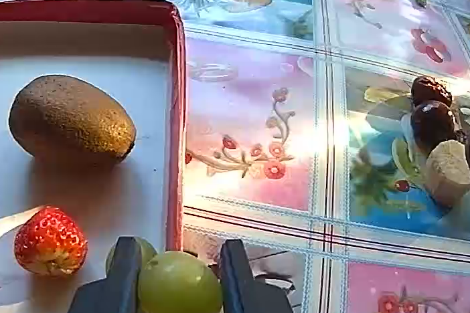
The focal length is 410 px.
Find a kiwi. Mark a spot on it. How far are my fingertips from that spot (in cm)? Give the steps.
Where the fingertips would meet: at (179, 251), depth: about 13.1 cm
Kiwi: at (71, 120), depth: about 18.0 cm
Forward = object depth - fingertip depth = 18.0 - 13.1 = 4.9 cm
Right of the fingertips: about -4.8 cm
Down from the fingertips: about -4.5 cm
Total distance = sqrt(forward^2 + right^2 + down^2) = sqrt(4.9^2 + (-4.8)^2 + (-4.5)^2) = 8.2 cm
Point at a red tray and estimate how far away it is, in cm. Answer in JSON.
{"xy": [179, 120], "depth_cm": 19.2}
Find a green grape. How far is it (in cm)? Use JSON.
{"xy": [180, 291], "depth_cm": 10.2}
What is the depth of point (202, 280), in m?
0.104
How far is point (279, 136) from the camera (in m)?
0.228
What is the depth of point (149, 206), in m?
0.193
